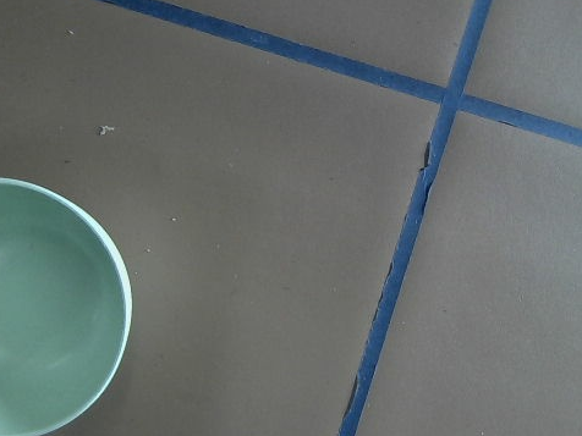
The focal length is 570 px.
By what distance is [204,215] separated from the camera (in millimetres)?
341

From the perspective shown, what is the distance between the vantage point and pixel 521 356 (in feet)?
1.133

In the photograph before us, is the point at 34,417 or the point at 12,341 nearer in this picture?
the point at 34,417

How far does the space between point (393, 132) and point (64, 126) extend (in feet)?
0.641

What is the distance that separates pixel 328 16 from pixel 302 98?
0.050m

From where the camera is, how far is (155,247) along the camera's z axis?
0.342 m

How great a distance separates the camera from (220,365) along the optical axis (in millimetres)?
346

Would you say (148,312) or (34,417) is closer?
(34,417)

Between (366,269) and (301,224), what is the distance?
48 mm

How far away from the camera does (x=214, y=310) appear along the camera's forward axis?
34.4 centimetres

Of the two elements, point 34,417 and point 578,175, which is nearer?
point 34,417

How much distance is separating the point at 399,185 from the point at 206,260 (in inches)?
4.92

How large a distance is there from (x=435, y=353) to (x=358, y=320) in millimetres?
52

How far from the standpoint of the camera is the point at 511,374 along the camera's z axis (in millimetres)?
346

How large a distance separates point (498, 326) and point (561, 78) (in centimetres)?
15.4

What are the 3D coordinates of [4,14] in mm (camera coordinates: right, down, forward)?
(-168, -119, 334)

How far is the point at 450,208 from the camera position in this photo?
34.0 centimetres

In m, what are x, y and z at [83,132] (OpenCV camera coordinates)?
(-0.123, -0.051, 0.338)

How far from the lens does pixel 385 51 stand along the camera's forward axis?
334 millimetres

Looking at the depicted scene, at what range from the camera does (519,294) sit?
34.3 cm

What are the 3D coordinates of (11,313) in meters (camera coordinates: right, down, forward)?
(-0.164, 0.056, 0.334)
